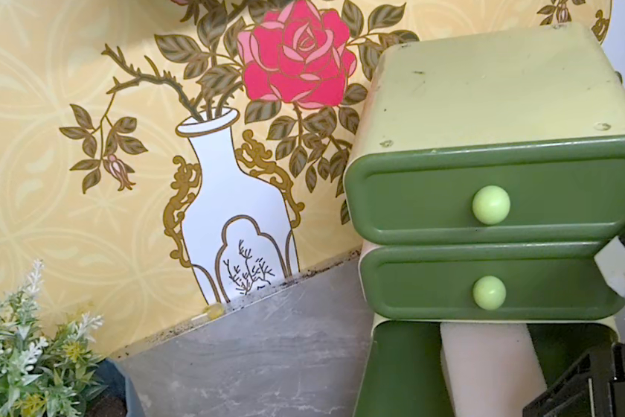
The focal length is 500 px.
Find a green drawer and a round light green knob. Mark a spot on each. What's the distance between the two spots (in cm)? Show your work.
Green drawer: at (579, 187), depth ≈ 28.9 cm
Round light green knob: at (490, 199), depth ≈ 29.9 cm
Offset across the image ≈ 4.9 cm
Depth offset = 29.9 - 28.9 = 1.0 cm
Straight-line distance = sqrt(offset across the image^2 + depth offset^2) = sqrt(4.9^2 + 1.0^2) = 5.0 cm
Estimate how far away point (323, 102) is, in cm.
55.5
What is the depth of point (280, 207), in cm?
59.5
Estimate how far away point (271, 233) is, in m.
0.61
